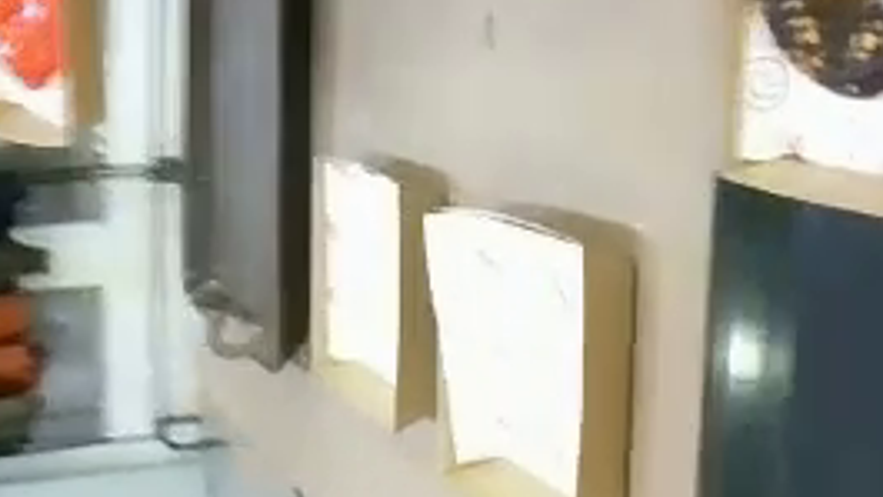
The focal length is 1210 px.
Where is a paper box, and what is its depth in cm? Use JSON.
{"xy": [354, 261], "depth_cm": 73.2}
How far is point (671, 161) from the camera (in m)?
0.480
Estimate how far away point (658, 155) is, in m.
0.489
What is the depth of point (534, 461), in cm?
59.3
